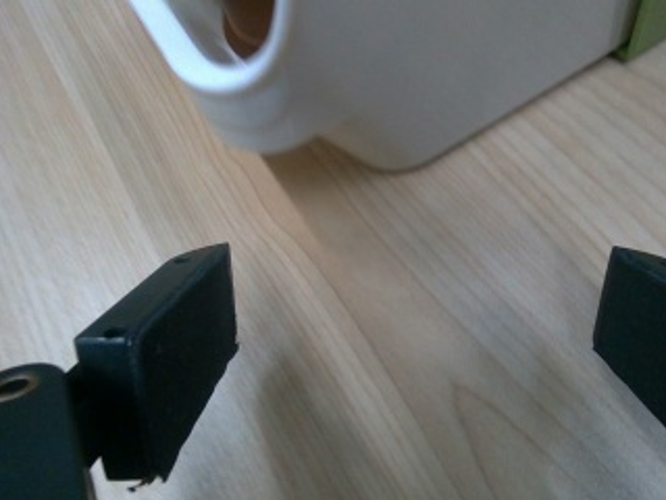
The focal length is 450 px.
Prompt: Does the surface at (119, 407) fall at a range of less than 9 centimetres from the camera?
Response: yes

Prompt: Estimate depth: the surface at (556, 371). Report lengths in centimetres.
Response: around 10.6 centimetres

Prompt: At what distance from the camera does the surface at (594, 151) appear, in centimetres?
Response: around 13.6 centimetres

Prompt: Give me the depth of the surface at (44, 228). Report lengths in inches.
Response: around 5.6 inches

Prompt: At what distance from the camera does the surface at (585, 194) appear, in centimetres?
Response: around 12.9 centimetres

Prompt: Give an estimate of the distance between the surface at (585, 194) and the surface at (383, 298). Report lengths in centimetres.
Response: around 6.9 centimetres

